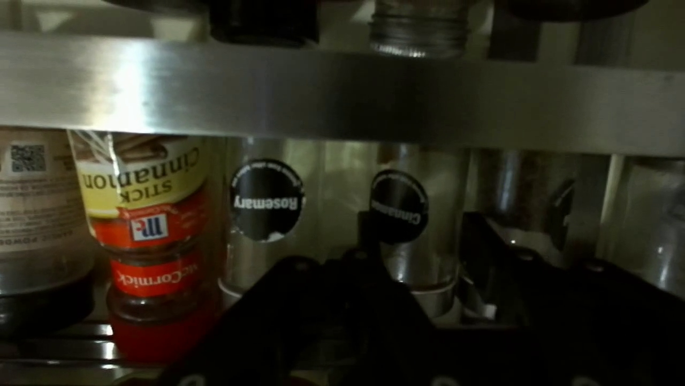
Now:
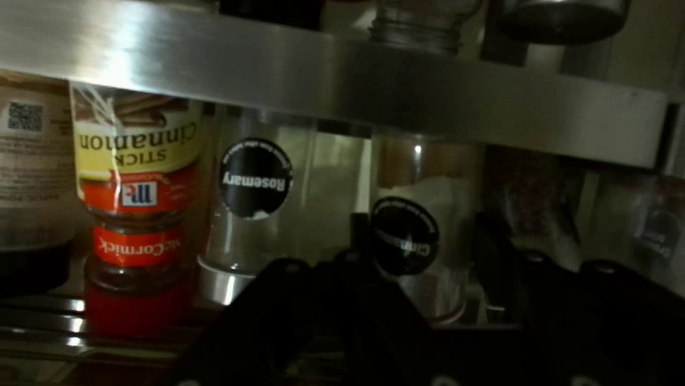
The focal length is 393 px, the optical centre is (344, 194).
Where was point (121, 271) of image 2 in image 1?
[142, 302]
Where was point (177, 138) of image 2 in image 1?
[181, 166]
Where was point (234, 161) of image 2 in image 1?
[243, 183]
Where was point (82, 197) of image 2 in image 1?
[94, 235]
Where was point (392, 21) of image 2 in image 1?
[393, 15]
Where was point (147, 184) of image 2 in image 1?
[157, 217]
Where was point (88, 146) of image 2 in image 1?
[92, 185]
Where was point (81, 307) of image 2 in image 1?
[111, 333]
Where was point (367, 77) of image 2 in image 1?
[372, 92]
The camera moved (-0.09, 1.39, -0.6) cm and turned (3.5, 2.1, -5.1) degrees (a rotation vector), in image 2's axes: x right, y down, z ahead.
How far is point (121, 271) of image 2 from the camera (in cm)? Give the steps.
Match in image 1: (142, 302)
Lens distortion: small
Without the rotation = (142, 302) rotated by (-3.5, -2.1, 5.1) degrees = (109, 311)
Shift in y = 311 - 271 = 40 px
Pixels from centre = 311 - 194 = 117 px
Depth = (focal length * move down - pixels from centre * move ahead) / shift = (393 * 1.39 - 117 * (-0.6)) / 40 = (546.27 - (-70.2)) / 40 = 616.47 / 40 = 15.4 cm
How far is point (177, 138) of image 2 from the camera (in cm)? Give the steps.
Match in image 1: (181, 166)
Lens distortion: small
Without the rotation = (181, 166) rotated by (-3.5, -2.1, 5.1) degrees = (167, 175)
Shift in y = 175 - 138 = 37 px
Pixels from centre = 175 - 194 = -19 px
Depth = (focal length * move down - pixels from centre * move ahead) / shift = (393 * 1.39 - (-19) * (-0.6)) / 37 = (546.27 - 11.4) / 37 = 534.87 / 37 = 14.5 cm
